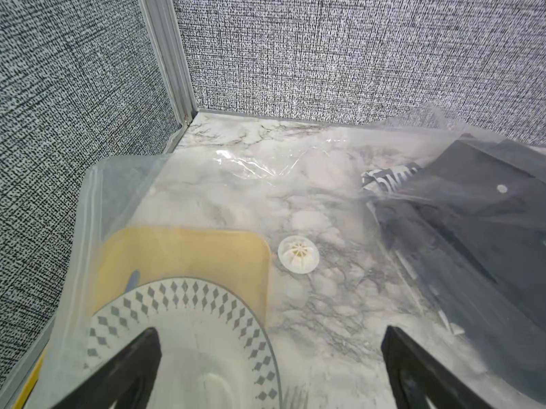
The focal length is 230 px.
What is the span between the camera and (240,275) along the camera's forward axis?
0.277 m

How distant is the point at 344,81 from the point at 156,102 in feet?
1.268

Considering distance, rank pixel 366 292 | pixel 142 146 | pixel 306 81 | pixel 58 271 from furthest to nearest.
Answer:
pixel 306 81 → pixel 142 146 → pixel 58 271 → pixel 366 292

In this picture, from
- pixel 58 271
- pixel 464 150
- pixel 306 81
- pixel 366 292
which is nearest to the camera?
pixel 366 292

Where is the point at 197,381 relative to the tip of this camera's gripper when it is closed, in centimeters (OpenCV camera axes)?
(-6.5, 9.4, 10.3)

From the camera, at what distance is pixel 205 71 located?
1.641ft

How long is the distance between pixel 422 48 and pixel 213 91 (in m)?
0.414

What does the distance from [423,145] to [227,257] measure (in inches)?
16.58

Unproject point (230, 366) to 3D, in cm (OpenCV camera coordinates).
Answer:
(-4.0, 14.2, 21.0)

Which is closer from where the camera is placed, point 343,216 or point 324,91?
point 343,216

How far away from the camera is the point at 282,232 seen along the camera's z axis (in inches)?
12.55

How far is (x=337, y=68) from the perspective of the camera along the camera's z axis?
17.98 inches

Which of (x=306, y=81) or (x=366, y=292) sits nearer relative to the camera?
(x=366, y=292)

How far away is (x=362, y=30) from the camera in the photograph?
411mm

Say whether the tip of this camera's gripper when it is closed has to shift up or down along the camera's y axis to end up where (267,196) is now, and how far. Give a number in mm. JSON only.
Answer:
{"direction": "up", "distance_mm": 63}

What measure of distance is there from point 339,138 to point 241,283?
0.326 m

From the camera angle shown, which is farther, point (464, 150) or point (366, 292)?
point (464, 150)

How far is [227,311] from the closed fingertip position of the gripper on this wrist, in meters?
0.149

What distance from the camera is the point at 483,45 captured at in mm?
396

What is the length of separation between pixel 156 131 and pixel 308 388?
48.6 centimetres

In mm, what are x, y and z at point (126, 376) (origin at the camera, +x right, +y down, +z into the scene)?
(-42, 47, 64)

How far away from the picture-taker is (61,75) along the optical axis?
0.293 meters

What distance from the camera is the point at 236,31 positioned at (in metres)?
0.442

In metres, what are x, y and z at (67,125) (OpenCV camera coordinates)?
(-0.282, -0.101, 0.308)

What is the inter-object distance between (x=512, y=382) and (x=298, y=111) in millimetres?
495

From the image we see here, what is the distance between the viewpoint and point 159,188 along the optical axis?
14.20 inches

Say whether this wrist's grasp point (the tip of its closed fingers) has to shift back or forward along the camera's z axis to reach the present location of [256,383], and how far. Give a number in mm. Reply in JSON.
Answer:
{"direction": "forward", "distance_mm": 115}
